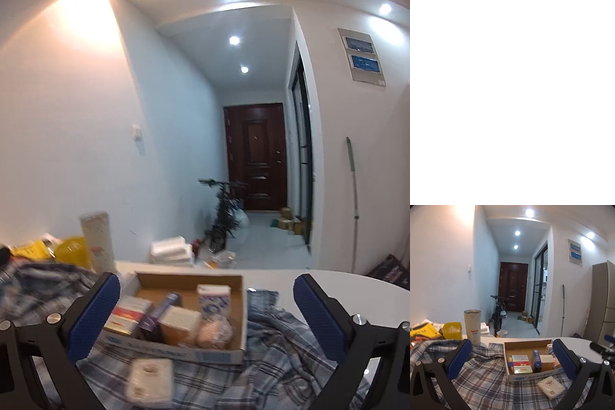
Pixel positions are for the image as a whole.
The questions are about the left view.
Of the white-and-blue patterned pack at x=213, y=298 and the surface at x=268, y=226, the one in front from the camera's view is the white-and-blue patterned pack at x=213, y=298.
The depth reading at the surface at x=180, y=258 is 1.43 m.
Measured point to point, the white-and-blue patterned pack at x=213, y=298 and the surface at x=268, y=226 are 3.04 m apart.
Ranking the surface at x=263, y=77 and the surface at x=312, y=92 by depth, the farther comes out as the surface at x=263, y=77.
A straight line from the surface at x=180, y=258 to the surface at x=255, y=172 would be 2.96 m long.
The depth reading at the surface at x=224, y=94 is 3.79 m.
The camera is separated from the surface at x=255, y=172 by 3.95 m.
